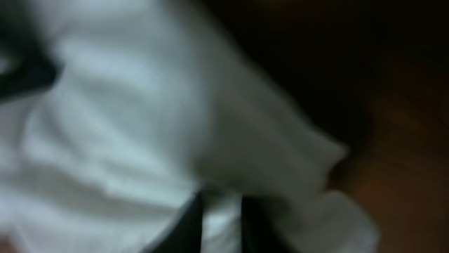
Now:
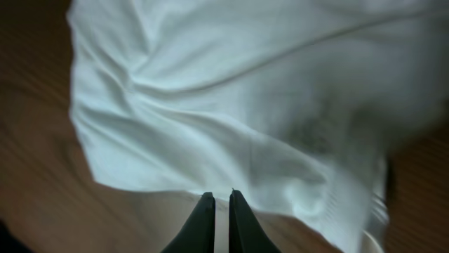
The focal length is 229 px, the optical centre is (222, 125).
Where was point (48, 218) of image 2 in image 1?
out of view
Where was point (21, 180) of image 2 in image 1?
out of view
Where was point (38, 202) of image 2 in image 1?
out of view
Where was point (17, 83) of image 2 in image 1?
out of view
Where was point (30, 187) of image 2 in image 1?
out of view
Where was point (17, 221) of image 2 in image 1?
out of view
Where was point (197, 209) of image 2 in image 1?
on the gripper
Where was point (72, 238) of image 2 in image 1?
out of view
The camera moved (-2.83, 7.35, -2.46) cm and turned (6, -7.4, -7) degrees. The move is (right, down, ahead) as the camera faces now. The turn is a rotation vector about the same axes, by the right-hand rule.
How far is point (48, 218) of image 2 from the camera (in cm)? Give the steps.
In image 1: out of view, so can't triangulate
Estimated depth: about 26.0 cm
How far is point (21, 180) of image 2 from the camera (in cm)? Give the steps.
In image 1: out of view, so can't triangulate
Estimated depth: about 26.1 cm
